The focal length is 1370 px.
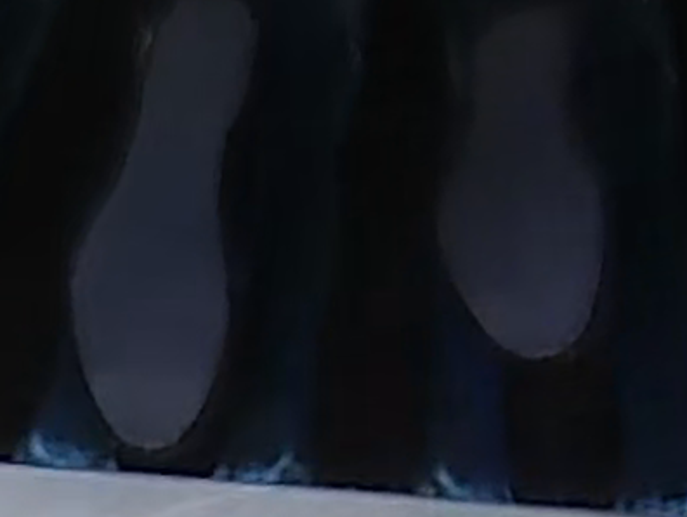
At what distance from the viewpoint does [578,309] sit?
2.018 ft

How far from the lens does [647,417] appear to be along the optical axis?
2.154 ft

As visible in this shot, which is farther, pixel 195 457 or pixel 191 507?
pixel 195 457

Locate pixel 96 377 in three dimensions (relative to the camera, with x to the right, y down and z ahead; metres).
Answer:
(-0.117, 0.056, 0.651)

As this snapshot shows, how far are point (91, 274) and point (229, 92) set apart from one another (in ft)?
0.382

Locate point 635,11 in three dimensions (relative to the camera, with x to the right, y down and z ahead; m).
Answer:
(0.179, -0.152, 0.838)

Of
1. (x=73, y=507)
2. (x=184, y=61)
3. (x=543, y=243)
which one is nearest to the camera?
(x=73, y=507)

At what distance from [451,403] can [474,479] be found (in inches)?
1.52

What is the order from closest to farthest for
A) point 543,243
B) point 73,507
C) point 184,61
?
point 73,507 < point 543,243 < point 184,61

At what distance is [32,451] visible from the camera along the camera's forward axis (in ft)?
2.080

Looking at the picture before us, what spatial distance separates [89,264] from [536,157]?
0.739 ft

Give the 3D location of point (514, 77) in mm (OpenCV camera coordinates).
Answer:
(92, -97, 733)

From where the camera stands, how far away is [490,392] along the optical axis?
2.171ft

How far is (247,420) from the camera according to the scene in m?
0.646

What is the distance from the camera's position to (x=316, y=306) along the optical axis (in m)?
0.693

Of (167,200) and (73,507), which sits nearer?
(73,507)

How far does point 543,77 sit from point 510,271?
0.440 feet

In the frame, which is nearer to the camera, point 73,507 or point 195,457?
point 73,507

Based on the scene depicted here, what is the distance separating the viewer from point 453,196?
26.92 inches

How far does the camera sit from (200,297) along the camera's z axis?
0.658 m

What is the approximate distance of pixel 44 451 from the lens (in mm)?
635

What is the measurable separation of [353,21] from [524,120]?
18.4cm

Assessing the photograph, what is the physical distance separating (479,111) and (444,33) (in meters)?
0.091
